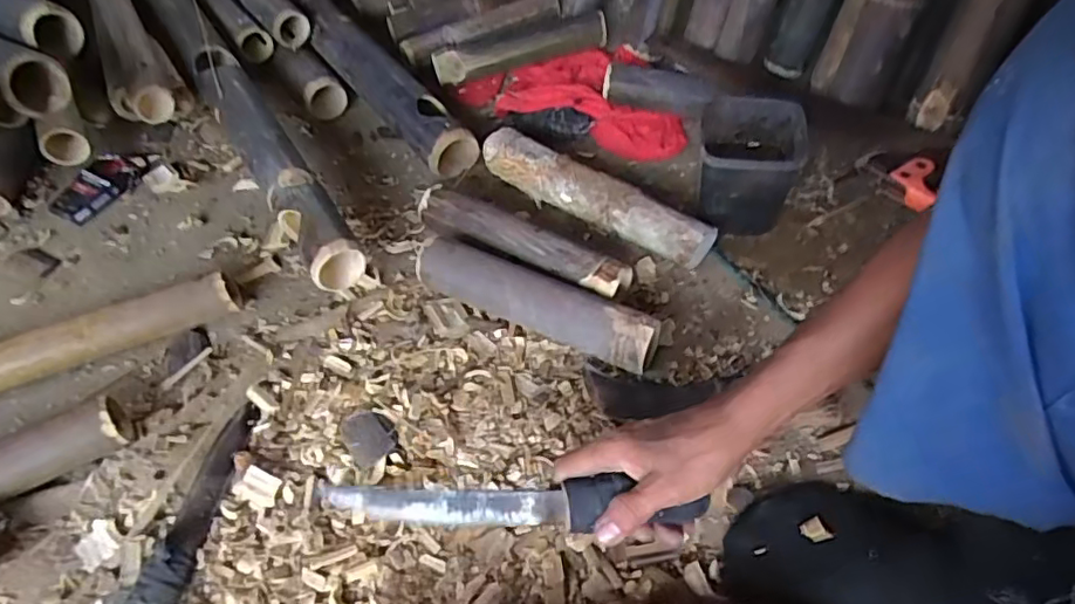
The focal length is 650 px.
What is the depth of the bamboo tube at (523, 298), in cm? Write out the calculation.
Opposite edges: (417, 254), (654, 348)
True size ≈ 27.0 cm
Apparent size = √((654 - 417)² + (348 - 254)²) = 255 px
Distance from the camera = focal length × true size / apparent size = 650 × 27.0 / 255 = 68.8 cm
